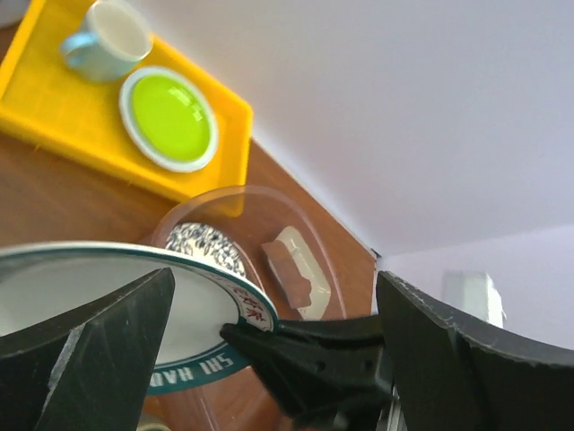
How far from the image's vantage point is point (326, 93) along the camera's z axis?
0.697 meters

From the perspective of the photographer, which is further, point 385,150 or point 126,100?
point 385,150

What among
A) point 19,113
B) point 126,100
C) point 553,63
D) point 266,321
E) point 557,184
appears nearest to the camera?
point 266,321

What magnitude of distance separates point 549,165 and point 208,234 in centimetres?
73.0

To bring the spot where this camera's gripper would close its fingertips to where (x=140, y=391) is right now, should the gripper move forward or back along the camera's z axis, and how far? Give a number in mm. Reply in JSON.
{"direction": "back", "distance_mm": 33}

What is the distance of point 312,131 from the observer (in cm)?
78.5

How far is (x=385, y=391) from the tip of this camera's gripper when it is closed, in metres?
0.097

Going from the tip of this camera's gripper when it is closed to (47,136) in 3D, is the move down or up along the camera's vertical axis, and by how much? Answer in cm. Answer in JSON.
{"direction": "up", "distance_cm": 12.2}

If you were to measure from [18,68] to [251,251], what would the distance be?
44.7 cm

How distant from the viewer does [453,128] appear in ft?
2.341

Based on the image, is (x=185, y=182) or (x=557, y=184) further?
(x=557, y=184)

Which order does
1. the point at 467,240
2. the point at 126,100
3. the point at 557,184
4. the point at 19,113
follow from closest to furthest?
the point at 19,113
the point at 126,100
the point at 557,184
the point at 467,240

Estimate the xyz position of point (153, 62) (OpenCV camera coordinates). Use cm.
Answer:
(-23.3, -26.2, 58.2)

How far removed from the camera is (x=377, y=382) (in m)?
0.186

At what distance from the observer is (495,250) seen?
0.971 meters

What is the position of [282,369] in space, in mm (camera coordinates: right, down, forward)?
(-7, 101, 233)

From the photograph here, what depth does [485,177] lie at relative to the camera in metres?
0.808

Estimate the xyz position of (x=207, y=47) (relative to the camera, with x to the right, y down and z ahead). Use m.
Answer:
(-0.161, -0.324, 0.657)

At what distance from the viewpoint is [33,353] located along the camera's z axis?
6.7cm

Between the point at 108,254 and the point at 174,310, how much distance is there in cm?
8.5

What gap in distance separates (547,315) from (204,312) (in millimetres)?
890

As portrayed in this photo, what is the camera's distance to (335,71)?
65.5 centimetres

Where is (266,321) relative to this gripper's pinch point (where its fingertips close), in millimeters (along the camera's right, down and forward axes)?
(-9, 42, 78)

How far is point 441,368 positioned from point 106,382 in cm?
8.7

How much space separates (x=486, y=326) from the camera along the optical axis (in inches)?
3.29

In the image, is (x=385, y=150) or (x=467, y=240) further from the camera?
(x=467, y=240)

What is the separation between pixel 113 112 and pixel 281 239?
345mm
